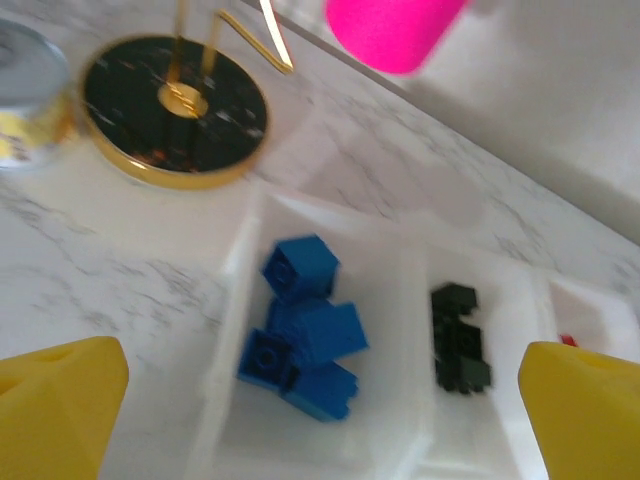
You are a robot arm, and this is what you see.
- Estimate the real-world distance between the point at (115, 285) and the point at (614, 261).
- That's roughly 23.4 inches.
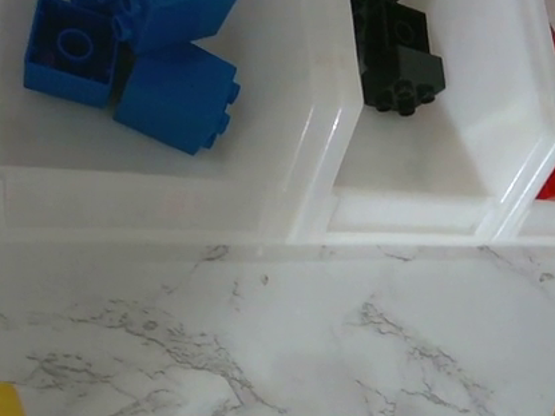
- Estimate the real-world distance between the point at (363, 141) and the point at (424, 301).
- That's roughly 3.7 inches.
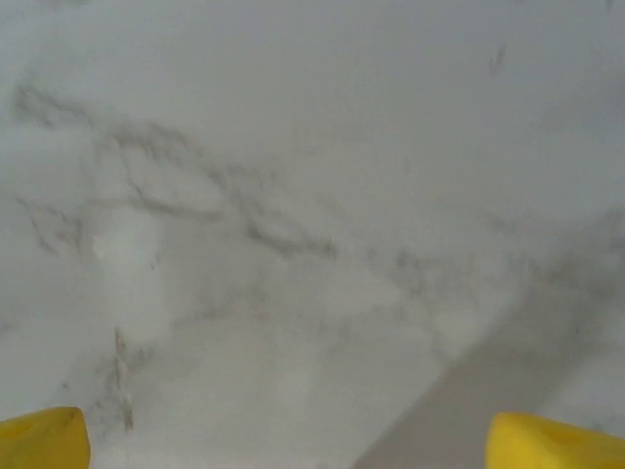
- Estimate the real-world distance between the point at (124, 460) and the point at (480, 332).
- That's roughly 5.0 inches.
